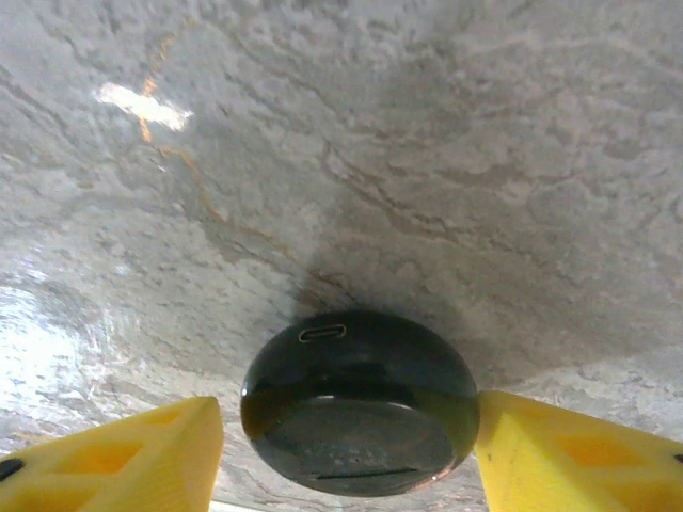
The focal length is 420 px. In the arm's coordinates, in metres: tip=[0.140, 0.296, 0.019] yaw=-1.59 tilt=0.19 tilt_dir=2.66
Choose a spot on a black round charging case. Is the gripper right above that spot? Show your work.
Black round charging case: pixel (361, 400)
Spot straight below the gripper: (347, 414)
Error right in the picture ~ 0.003 m
Error up in the picture ~ 0.022 m
Picture right, in the arm's axes = (cos(yaw), sin(yaw)) = (cos(-1.59), sin(-1.59)) = (-0.019, -1.000)
Picture up, in the arm's axes = (-sin(yaw), cos(yaw)) = (1.000, -0.019)
Move = error right * picture right + error up * picture up = 0.003 * (-0.019, -1.000) + 0.022 * (1.000, -0.019) = (0.022, -0.003) m
Target = tip + move = (0.140, 0.296) + (0.022, -0.003) = (0.162, 0.293) m
Distance to move = sqrt(0.022**2 + (-0.003)**2) = 0.022 m
Lined up (within 0.02 m)? 0.022 >= 0.02, so no
